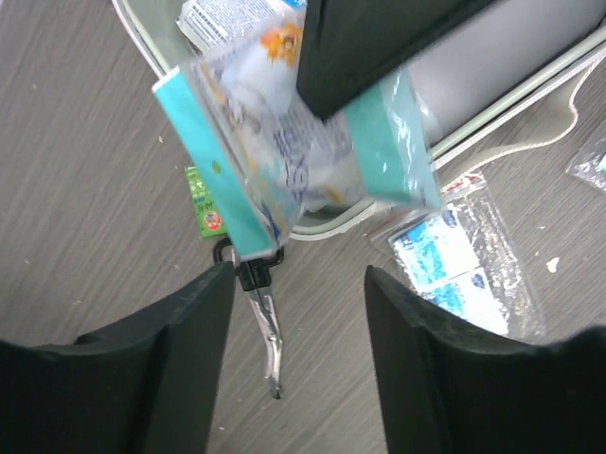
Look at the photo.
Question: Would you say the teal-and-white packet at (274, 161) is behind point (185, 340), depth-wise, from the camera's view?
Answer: Yes.

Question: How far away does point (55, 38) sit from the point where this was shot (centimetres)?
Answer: Somewhere near 33.6 centimetres.

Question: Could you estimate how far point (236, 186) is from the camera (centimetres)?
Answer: It's about 10.2 centimetres away.

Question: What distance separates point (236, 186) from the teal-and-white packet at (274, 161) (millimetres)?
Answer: I get 13 millimetres.

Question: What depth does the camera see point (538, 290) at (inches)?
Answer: Somewhere near 10.2 inches.

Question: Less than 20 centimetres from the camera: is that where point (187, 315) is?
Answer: Yes.

